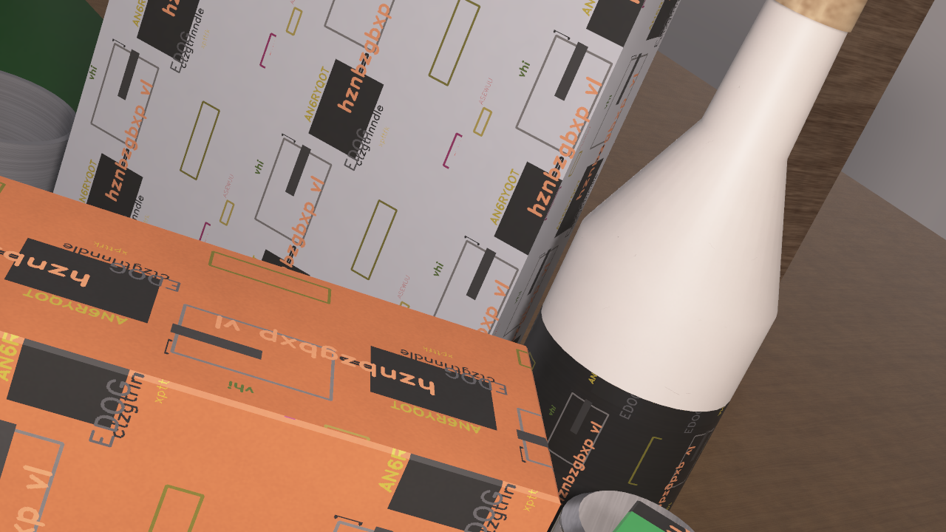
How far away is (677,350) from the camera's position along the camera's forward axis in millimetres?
440

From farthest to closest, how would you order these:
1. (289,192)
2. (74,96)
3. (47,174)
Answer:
(74,96)
(47,174)
(289,192)

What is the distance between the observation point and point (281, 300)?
10.61 inches

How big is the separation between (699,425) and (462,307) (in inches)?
3.92

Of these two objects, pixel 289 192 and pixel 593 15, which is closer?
pixel 593 15

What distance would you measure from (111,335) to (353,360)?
0.158 ft

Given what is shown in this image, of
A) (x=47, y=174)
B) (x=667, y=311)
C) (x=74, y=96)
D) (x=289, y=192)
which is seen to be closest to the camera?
(x=667, y=311)

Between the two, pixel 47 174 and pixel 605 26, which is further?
pixel 47 174

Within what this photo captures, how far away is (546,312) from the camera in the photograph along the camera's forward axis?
472 millimetres

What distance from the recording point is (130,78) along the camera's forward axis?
0.531 metres

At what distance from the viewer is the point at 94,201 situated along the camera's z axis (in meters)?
0.553

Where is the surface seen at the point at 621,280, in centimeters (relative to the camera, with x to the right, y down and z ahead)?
(5.0, 0.5, 44.0)

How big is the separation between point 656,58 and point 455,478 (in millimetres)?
5714

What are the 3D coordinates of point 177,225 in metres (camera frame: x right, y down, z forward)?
(-0.121, -0.016, 0.540)

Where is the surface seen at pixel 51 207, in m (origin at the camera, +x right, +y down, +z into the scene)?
(-0.085, -0.012, 0.266)

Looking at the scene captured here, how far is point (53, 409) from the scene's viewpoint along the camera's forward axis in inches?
8.97

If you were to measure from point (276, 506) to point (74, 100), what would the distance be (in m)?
0.691

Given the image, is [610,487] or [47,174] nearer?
[610,487]

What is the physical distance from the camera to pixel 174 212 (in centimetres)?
53.9

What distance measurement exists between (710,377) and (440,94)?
14.0 cm

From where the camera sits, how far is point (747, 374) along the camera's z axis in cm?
304.6

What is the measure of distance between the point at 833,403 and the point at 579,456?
2766mm

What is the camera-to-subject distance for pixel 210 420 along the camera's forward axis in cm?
23.1
